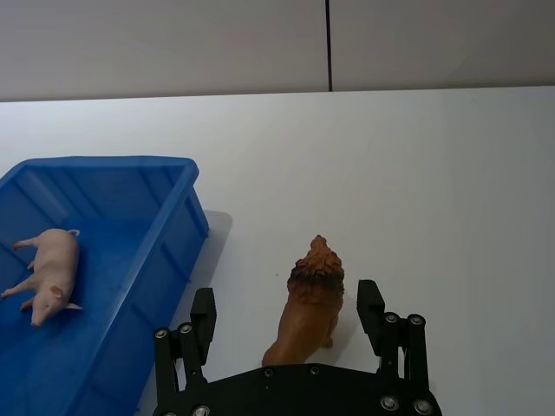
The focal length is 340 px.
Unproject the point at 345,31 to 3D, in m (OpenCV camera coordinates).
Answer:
(0.081, -0.208, 0.399)

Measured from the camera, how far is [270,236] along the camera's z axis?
0.296m

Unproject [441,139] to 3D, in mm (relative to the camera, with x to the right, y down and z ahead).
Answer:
(167, -69, 342)

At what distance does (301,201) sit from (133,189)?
15.0 cm

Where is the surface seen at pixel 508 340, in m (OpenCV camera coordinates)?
(0.141, 0.080, 0.205)

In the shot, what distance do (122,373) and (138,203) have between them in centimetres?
15.5

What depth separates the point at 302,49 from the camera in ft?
1.398

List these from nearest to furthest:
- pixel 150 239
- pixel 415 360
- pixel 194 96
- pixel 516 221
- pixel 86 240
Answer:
pixel 415 360 → pixel 150 239 → pixel 516 221 → pixel 86 240 → pixel 194 96

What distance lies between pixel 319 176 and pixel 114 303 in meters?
0.216

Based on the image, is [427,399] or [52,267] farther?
[52,267]

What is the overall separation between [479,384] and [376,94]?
33.4 cm

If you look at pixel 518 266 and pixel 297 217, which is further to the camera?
pixel 297 217

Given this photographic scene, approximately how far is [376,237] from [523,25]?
28.9 cm

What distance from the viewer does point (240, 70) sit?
46.6 centimetres

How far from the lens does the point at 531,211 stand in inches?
10.37

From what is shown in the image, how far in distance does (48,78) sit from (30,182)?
336mm

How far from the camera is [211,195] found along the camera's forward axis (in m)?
0.347

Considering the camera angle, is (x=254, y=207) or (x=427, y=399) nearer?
(x=427, y=399)

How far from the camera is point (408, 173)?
0.317 metres

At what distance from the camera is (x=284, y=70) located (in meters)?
0.451

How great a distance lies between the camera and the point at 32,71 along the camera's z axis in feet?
1.778

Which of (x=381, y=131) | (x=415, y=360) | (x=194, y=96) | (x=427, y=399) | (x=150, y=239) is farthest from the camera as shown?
(x=194, y=96)

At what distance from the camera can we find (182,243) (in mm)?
261
